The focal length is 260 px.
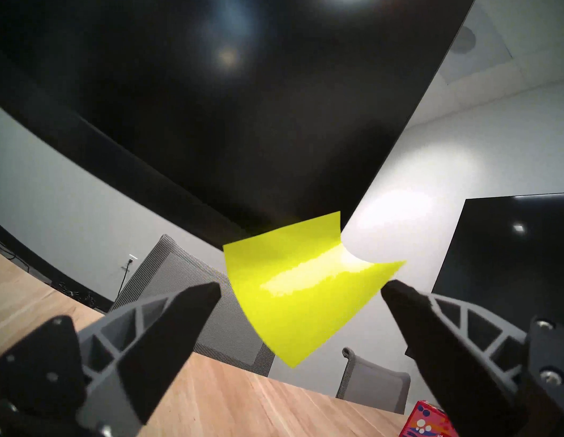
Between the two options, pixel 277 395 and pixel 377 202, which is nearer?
pixel 277 395

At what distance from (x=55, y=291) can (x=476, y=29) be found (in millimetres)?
2486

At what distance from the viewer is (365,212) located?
243.0cm

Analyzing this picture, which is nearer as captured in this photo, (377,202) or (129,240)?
(129,240)

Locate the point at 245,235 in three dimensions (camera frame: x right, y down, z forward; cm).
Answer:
(-1.8, 0.8, 12.7)

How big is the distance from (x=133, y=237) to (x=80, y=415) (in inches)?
94.59

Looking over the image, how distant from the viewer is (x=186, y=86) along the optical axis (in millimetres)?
94

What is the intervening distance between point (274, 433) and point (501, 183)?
69.57 inches

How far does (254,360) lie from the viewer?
0.733 meters

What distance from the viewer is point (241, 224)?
0.125 meters

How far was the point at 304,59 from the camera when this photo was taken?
0.117 meters

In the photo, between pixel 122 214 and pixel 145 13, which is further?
pixel 122 214

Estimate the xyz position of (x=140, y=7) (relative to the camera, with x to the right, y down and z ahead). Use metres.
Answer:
(-0.050, -0.073, 0.077)

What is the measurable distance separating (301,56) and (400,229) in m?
2.005

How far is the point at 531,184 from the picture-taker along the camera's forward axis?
1177 millimetres

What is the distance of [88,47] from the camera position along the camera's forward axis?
0.073 meters

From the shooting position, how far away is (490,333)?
65 mm
